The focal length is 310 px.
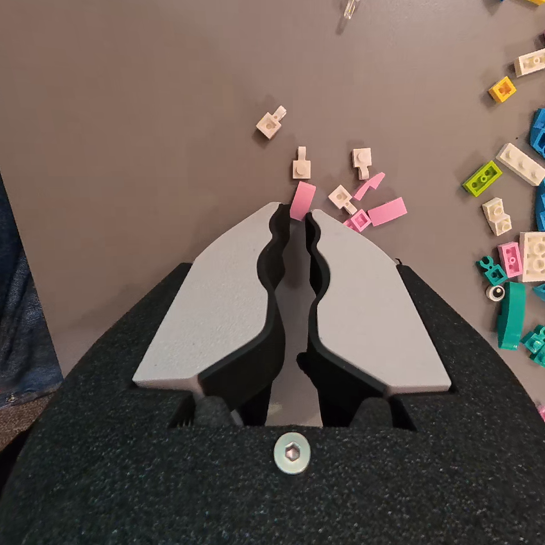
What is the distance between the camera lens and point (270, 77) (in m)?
0.129

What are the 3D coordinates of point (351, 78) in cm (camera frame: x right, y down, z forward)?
(3.5, -8.7, 12.9)

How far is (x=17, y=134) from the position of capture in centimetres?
13.7

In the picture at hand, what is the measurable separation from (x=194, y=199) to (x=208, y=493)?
117mm

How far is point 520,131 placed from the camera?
0.132 meters

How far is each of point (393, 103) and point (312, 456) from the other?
0.140 meters

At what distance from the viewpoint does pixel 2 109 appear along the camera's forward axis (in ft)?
0.441

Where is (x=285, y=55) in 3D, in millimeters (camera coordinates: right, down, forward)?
(6, -95, 127)

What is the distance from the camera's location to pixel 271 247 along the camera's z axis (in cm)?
10.0

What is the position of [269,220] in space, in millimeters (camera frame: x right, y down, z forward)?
(-1, -19, 112)

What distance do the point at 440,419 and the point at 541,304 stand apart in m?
0.142

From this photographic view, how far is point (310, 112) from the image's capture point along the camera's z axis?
0.133m

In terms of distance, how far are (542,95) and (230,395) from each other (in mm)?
181

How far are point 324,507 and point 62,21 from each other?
183 mm

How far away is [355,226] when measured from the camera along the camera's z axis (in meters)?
0.141

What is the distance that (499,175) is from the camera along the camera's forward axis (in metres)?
0.133

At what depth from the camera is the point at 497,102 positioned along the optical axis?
0.424 ft

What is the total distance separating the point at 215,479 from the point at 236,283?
4.6 cm
